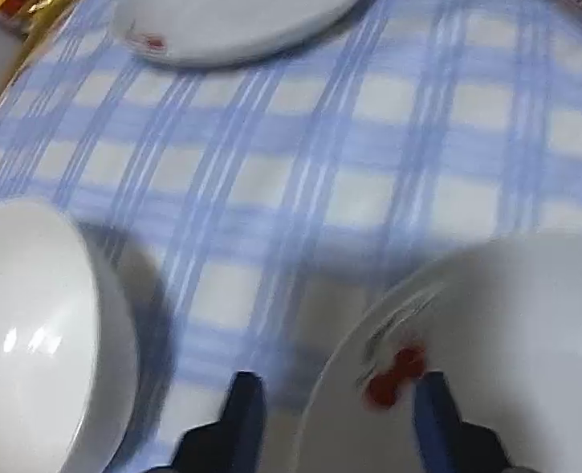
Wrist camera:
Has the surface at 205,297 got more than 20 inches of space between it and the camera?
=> no
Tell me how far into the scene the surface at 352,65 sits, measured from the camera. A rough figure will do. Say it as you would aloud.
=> ten inches
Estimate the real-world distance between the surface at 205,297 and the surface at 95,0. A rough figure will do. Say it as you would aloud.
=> fourteen inches
